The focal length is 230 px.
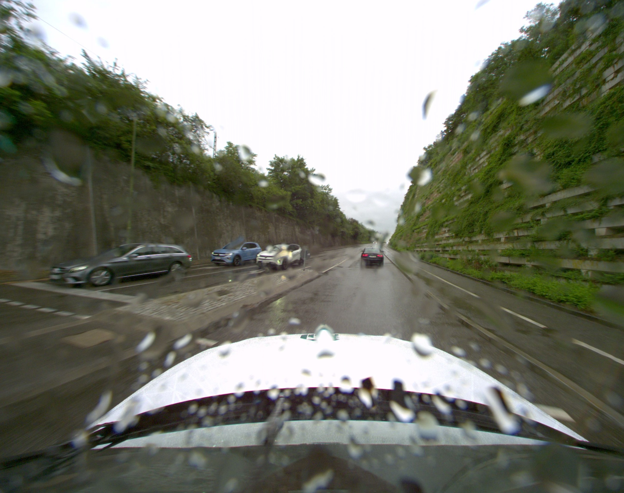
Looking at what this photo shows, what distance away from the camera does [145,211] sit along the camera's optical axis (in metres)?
13.6

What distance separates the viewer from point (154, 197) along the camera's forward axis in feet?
47.0

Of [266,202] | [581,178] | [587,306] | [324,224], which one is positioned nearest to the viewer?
[587,306]

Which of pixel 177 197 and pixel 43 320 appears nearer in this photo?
pixel 43 320

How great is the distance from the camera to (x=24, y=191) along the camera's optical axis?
9943 mm

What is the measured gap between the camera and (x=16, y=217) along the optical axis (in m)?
9.71

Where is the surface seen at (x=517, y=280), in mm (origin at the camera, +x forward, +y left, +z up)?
(7929, -6849, -1173)

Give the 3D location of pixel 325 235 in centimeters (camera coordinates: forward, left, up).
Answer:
(4851, -199, 198)

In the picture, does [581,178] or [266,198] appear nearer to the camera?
[581,178]

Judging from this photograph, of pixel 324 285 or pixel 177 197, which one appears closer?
pixel 324 285

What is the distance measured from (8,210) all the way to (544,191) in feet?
70.2

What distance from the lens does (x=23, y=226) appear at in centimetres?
982

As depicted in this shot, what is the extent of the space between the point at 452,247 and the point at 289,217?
21.1m

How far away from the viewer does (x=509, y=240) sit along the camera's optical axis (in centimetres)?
1061

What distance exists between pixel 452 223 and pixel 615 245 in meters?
13.5

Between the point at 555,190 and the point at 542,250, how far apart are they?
241 cm

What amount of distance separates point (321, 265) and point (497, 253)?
32.0 ft

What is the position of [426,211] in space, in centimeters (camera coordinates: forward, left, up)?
(3313, -1559, 464)

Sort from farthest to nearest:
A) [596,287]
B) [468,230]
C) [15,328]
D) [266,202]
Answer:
[266,202]
[468,230]
[596,287]
[15,328]

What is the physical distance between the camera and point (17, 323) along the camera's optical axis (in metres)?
4.31

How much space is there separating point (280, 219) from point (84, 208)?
20172 mm

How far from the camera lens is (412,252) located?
28754 millimetres

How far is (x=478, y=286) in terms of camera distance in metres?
8.66
